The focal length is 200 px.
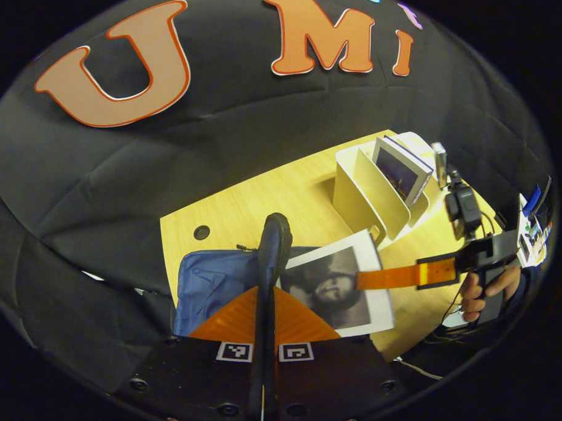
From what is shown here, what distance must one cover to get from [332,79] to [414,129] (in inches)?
33.17

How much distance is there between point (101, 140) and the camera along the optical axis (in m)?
0.268

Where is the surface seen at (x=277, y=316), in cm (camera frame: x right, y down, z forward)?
(0.0, 7.0, 9.9)

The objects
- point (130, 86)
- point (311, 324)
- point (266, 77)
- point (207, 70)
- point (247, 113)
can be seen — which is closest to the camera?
point (311, 324)

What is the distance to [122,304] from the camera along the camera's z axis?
466mm

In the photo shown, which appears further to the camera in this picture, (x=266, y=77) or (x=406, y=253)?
(x=406, y=253)

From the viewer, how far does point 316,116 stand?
553 mm

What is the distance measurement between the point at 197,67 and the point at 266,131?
0.298 meters

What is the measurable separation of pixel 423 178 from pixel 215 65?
497 mm

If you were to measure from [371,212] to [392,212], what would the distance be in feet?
0.333

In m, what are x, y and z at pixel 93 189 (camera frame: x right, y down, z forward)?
(-0.471, -0.060, 0.326)

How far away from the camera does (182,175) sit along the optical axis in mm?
514

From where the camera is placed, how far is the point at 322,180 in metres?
0.678

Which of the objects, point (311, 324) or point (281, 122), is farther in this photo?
point (281, 122)

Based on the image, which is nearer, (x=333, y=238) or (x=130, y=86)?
(x=130, y=86)

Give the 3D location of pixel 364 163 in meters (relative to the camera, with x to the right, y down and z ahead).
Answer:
(0.233, -0.145, 0.494)

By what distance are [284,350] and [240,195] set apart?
24.73 inches

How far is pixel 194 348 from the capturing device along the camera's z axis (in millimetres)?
58

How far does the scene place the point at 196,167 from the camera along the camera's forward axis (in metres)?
0.519

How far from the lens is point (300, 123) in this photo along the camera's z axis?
0.555 metres

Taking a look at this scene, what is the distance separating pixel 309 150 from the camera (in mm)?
719

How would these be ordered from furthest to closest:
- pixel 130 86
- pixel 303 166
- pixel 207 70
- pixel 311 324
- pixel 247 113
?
pixel 303 166
pixel 247 113
pixel 207 70
pixel 130 86
pixel 311 324

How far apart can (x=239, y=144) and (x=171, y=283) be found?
0.512 m
